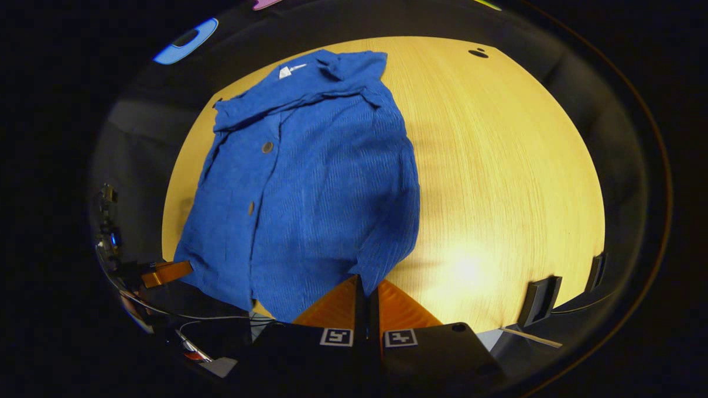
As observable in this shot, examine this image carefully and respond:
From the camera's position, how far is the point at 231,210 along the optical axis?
248 mm

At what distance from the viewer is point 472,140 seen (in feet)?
0.649

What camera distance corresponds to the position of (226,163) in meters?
0.292

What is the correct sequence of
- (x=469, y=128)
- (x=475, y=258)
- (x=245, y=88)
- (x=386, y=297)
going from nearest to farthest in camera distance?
(x=386, y=297), (x=475, y=258), (x=469, y=128), (x=245, y=88)

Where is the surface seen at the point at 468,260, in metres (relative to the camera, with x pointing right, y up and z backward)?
(0.120, -0.073, -0.161)

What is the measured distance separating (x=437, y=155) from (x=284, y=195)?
19.8 cm

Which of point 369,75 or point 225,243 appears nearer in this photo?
point 225,243

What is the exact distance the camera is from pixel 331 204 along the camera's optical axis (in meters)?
0.212

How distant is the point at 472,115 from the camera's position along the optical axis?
20.8 cm

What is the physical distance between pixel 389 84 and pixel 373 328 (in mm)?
362

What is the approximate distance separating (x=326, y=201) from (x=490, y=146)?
0.225 metres

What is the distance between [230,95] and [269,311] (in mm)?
739

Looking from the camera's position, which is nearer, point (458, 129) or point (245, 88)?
point (458, 129)

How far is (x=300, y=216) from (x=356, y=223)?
6.8 centimetres

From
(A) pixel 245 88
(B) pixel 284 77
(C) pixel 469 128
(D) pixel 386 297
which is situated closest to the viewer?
(D) pixel 386 297

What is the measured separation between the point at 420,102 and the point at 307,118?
0.180 m

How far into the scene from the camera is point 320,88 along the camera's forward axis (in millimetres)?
268

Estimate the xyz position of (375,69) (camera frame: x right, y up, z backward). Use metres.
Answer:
(0.037, 0.283, -0.276)

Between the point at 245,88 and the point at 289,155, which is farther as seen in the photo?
the point at 245,88

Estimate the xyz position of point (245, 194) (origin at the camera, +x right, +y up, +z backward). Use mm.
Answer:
(-163, 9, -247)

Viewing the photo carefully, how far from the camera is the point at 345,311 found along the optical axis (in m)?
0.091

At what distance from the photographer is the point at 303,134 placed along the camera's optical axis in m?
0.259

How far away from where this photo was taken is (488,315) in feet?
0.428
